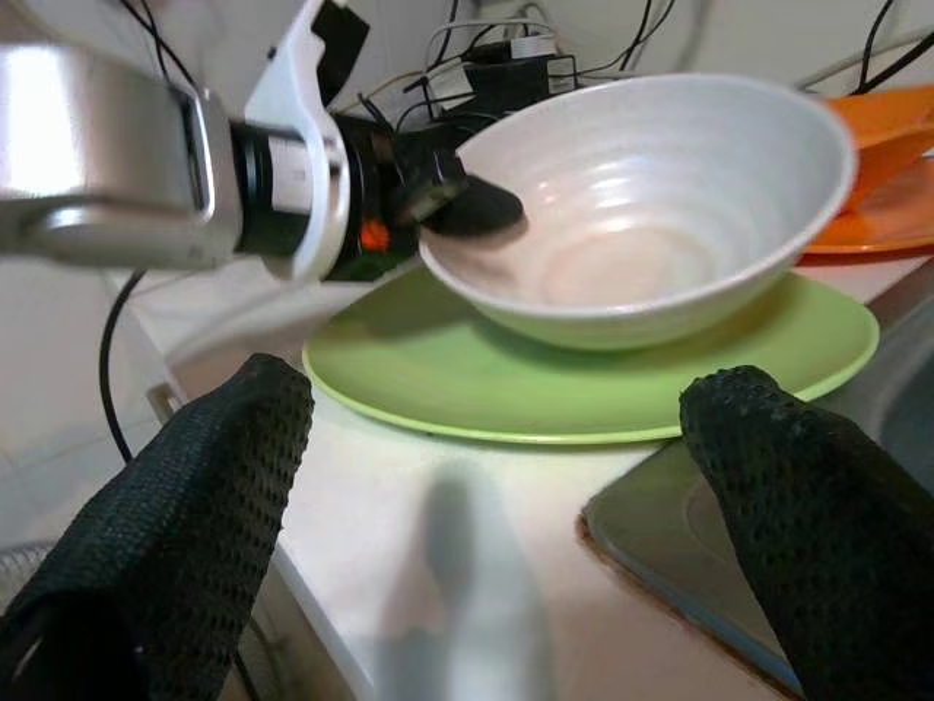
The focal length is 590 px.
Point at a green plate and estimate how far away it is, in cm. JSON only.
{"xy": [406, 357], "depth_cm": 26.5}
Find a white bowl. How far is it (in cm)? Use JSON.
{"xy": [673, 190], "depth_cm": 27.1}
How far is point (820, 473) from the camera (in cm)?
6.8
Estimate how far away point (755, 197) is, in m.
0.24
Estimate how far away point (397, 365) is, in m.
0.26
